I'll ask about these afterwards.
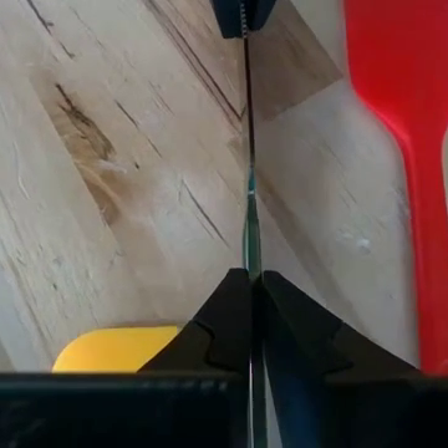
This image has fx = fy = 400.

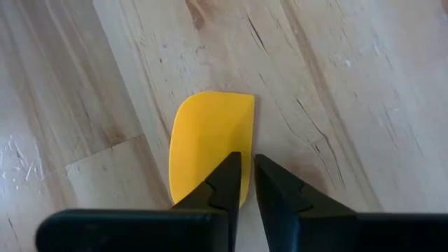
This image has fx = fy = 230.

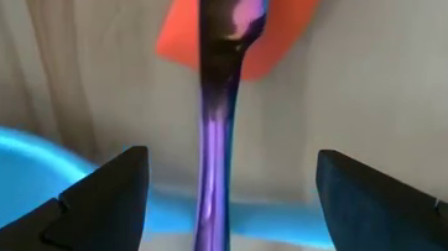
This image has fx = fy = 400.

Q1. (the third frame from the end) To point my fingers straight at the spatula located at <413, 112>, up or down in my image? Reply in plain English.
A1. In my own camera frame, to point at the spatula located at <413, 112> I have to go up.

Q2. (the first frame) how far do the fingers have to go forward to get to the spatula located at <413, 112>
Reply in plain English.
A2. The forward offset of the spatula located at <413, 112> from the gripper's fingertips along the tool axis is 0.034 m.

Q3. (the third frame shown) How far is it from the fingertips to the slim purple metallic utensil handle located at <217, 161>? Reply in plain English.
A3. The distance separating the slim purple metallic utensil handle located at <217, 161> from the fingertips is 0.016 m.

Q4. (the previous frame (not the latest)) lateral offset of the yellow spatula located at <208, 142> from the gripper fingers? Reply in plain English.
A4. I need to move sideways to line up with the yellow spatula located at <208, 142>, and the move is 0.017 m left.

